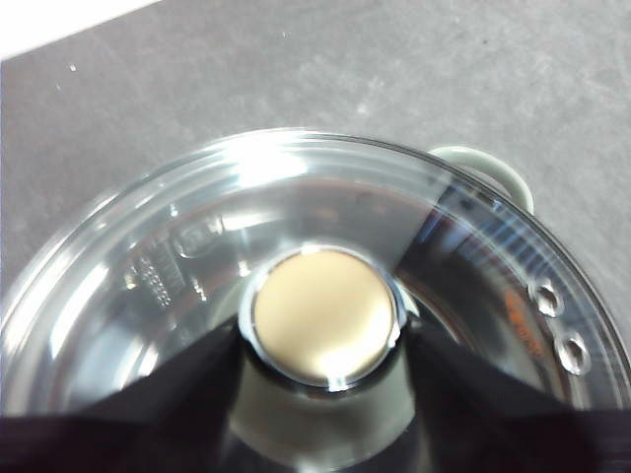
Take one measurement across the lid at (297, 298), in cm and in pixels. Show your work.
Actual span ~ 23.6 cm
Opposite edges: (12, 291), (601, 306)
Span in pixels = sqrt((601 - 12)**2 + (306 - 291)**2) = 589 px
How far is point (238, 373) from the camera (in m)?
0.12
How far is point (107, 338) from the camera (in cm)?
19.7
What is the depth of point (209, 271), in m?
0.23
